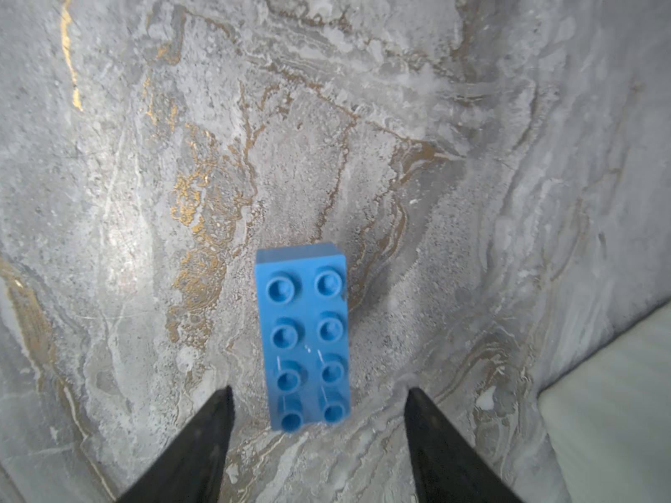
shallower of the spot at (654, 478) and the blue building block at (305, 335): blue building block at (305, 335)
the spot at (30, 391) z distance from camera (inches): 6.0
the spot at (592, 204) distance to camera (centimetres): 22.1
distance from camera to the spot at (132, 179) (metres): 0.141
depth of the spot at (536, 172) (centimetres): 20.1
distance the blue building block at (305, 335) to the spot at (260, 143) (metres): 0.103
